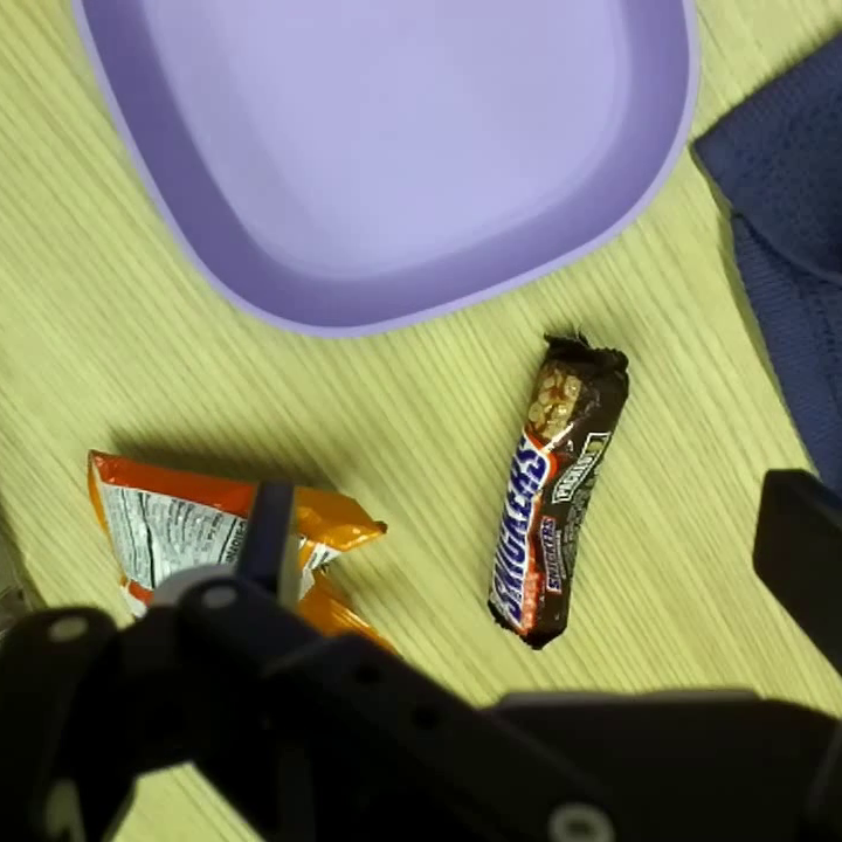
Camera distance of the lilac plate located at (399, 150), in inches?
Close to 12.2 inches.
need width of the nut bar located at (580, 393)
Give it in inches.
Roughly 1.2 inches.
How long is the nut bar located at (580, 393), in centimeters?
Roughly 11.5 centimeters at its longest.
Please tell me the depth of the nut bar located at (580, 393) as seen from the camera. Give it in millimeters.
Its depth is about 308 millimeters.
